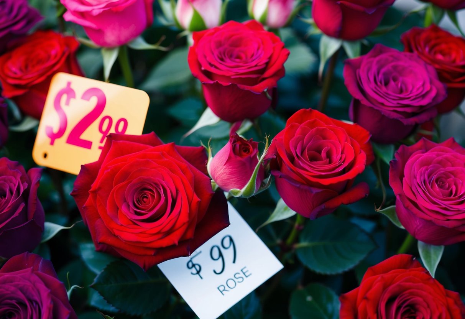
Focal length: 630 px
Query: Would the cardboard tag at (x=85, y=120) make it through a 12 cm-wide passage? Answer yes or no.
Result: yes
Query: I'd like to know the width of the magenta rose at (x=238, y=68).
Result: 6.3 cm
Query: how long is the thing, the pink dollar sign at (x=60, y=113)
Result: 4.5 cm
Query: What does the dark red rose at (x=149, y=199) measure across?
Result: 8.8 cm
Query: The magenta rose at (x=238, y=68) from the green leaf at (x=333, y=245), distance?
Result: 14.1 cm
